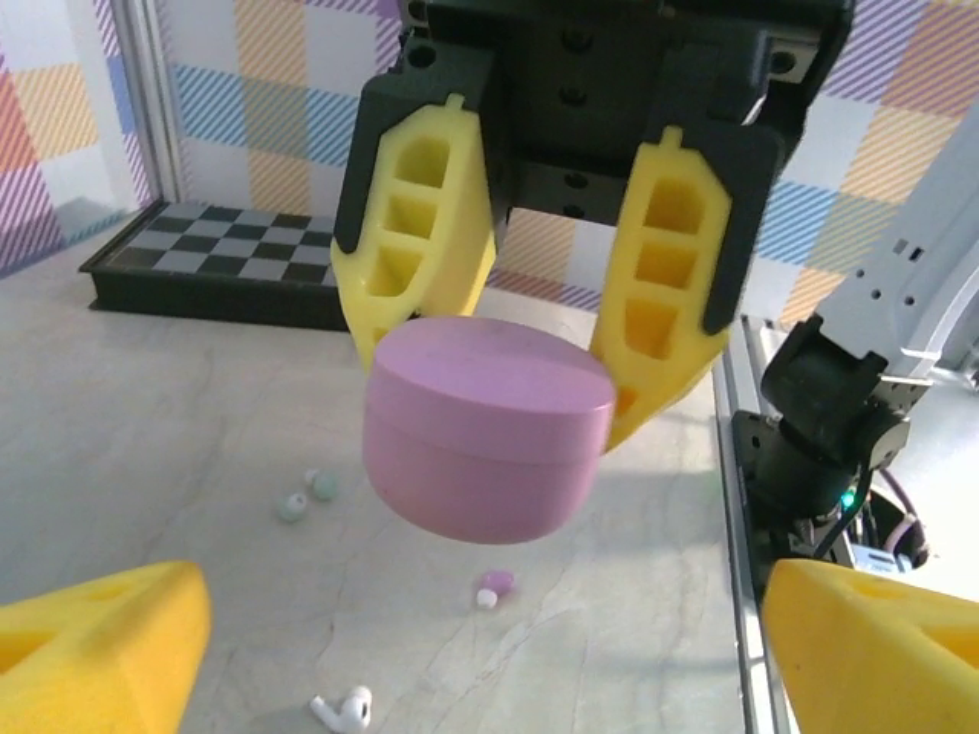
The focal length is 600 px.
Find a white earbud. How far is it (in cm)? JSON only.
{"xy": [343, 708], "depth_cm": 30.4}
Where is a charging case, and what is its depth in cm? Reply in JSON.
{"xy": [490, 428], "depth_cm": 7.8}
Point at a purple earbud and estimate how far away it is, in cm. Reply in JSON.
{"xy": [491, 587], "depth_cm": 37.5}
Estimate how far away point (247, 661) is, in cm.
32.2
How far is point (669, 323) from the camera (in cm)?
11.6
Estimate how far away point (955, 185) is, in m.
0.326
